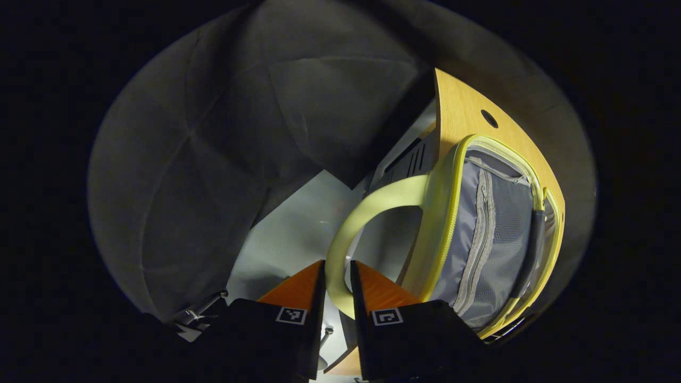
Need depth of pixel (442,131) from the camera.

Somewhere near 18.1 cm.

how far past pixel (321,81) is pixel (322,146), depth-wise

Just about 27.7 cm.

What distance is pixel (313,95) from the camera at?

Approximately 32.1 cm.

Give me the range from the camera to pixel (389,205).

12.1 cm.

depth of pixel (363,272)

The camera is 11.6 cm from pixel (363,272).

Tell me the distance from the viewpoint to pixel (364,272).

Its depth is about 11.5 cm.

Tell me how far it is between pixel (321,81) and pixel (389,205).

The distance is about 33.5 cm.

